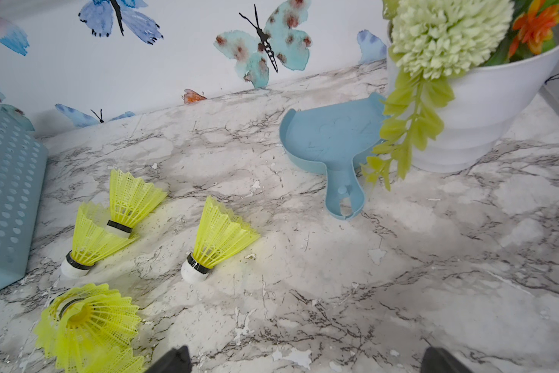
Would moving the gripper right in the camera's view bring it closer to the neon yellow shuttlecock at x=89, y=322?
No
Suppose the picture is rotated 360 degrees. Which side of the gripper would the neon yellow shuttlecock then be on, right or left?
Left
